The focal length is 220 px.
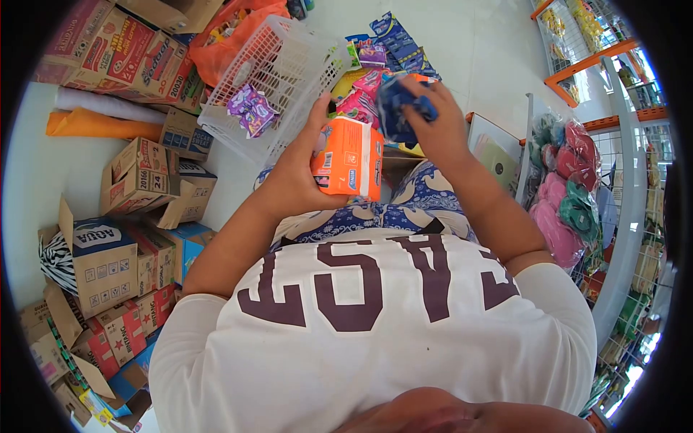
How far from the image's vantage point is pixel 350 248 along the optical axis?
221 mm

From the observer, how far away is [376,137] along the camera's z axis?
0.891 feet

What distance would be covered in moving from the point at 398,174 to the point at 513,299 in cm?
83.8

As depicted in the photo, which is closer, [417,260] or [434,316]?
[434,316]

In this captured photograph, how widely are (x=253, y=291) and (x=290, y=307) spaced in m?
0.04

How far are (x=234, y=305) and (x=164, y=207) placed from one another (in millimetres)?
921

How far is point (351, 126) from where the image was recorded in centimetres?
24.4

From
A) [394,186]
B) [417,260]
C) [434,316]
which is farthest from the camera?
[394,186]

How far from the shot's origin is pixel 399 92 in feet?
0.83

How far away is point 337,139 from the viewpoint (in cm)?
23.9

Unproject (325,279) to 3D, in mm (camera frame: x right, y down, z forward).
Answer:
(-14, 51, 171)

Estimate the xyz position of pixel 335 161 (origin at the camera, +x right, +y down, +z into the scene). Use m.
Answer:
(-0.008, -0.060, 0.241)

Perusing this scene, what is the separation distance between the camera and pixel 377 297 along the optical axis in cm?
16.4

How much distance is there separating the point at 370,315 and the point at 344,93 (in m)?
0.76

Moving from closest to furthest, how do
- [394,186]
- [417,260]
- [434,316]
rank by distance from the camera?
[434,316]
[417,260]
[394,186]

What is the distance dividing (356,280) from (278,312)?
0.218 ft

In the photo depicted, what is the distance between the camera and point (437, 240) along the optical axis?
22.0 centimetres

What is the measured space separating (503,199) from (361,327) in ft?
0.83

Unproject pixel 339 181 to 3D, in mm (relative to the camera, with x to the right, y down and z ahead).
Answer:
(-4, -37, 243)

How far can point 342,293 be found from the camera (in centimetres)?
16.6

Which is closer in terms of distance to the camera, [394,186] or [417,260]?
[417,260]

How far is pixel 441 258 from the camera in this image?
0.605 ft
